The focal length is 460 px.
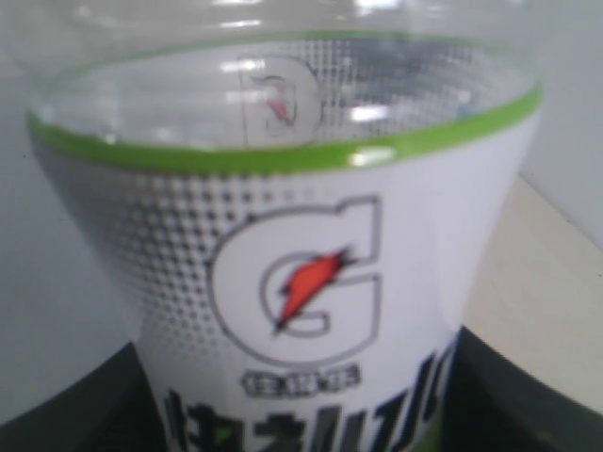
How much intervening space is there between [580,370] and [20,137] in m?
0.313

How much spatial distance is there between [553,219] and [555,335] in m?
0.116

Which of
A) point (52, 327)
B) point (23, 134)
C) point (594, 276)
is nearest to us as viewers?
point (52, 327)

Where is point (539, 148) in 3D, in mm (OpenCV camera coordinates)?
(180, -45, 353)

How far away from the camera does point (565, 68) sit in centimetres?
32.4

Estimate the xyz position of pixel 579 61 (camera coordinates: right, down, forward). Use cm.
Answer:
(18.7, -9.8, 31.4)

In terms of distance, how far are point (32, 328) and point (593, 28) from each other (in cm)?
35.4

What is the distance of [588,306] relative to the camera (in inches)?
11.40

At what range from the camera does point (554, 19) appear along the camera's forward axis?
1.057ft

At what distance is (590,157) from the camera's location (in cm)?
32.3

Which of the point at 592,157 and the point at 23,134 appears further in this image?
the point at 592,157

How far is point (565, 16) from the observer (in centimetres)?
31.5

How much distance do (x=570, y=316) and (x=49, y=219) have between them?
0.937ft

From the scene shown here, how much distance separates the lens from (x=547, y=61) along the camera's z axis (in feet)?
1.090

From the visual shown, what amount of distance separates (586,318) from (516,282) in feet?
0.150

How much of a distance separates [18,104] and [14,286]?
0.381 ft

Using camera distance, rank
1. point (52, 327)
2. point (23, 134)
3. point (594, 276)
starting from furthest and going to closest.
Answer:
point (594, 276), point (23, 134), point (52, 327)

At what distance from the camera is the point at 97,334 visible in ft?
0.579

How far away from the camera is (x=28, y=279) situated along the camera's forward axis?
0.183 m

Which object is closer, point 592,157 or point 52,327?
point 52,327

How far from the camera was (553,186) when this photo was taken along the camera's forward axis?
351mm

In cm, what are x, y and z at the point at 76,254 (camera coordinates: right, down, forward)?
(-9.4, 2.0, 19.7)

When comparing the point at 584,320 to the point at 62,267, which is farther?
the point at 584,320
